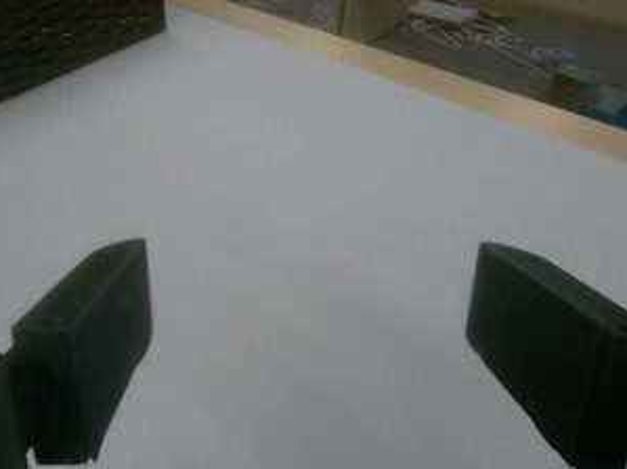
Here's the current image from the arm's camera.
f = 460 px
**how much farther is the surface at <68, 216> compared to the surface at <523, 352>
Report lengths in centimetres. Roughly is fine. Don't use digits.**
twenty centimetres

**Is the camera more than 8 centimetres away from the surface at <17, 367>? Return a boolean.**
false

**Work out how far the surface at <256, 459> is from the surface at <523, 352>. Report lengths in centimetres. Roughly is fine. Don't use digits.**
fifteen centimetres

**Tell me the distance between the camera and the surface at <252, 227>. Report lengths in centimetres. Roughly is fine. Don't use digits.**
thirty centimetres

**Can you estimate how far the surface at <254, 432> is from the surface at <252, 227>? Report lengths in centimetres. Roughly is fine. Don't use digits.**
thirteen centimetres

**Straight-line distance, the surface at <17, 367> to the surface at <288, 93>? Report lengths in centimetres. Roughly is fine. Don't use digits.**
thirty-nine centimetres

